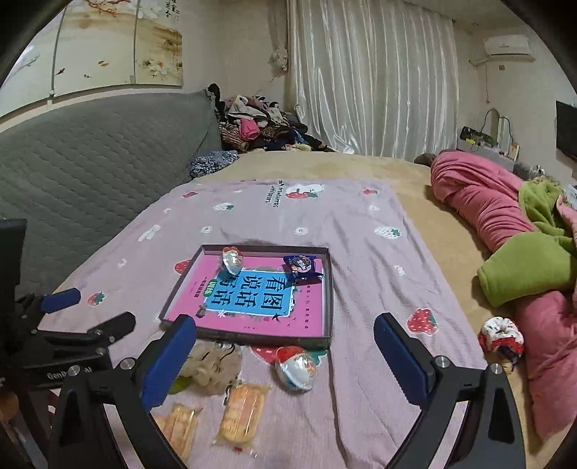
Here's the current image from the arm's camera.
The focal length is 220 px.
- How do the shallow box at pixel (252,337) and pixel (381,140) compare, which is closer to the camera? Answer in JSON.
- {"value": "shallow box at pixel (252,337)"}
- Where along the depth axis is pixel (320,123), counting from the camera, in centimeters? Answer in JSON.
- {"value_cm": 213.1}
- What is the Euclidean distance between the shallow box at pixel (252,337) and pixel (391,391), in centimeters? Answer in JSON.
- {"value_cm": 22.2}
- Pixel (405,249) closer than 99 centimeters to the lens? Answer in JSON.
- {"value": true}
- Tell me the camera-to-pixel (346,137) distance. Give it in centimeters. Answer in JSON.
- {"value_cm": 219.6}
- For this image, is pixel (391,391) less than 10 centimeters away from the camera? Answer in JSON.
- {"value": false}
